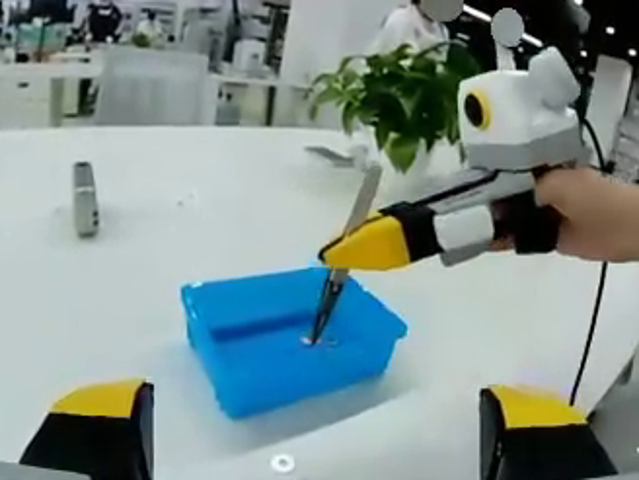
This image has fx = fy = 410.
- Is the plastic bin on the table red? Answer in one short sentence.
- No, the bin is blue.
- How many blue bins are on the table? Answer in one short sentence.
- There is one blue bin on the table.
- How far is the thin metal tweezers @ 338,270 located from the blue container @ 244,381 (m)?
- Estimated: 0.104 m.
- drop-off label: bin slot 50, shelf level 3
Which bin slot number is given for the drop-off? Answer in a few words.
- Bin slot 50
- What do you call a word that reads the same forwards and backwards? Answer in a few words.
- A palindrome
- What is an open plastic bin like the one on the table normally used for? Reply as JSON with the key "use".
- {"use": "holding and storing small items"}
